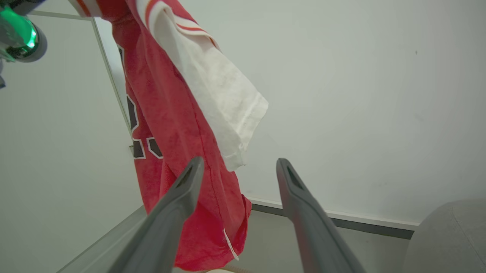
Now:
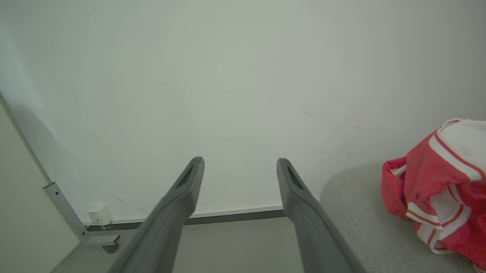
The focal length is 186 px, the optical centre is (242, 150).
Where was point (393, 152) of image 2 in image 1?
out of view
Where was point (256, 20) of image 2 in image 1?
out of view
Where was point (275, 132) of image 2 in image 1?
[374, 129]
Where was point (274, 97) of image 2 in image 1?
[384, 86]
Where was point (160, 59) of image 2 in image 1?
[254, 35]
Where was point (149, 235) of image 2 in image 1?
on the gripper
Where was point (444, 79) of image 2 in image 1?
out of view
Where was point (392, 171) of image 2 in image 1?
out of view
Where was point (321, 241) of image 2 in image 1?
on the gripper
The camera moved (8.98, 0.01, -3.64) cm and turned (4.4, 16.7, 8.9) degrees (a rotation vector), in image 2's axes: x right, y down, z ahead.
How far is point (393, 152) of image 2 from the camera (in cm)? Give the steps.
In image 1: out of view, so can't triangulate
Depth by eye ≈ 63.7 cm
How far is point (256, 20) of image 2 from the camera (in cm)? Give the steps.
In image 1: out of view, so can't triangulate
Depth by eye ≈ 53.9 cm
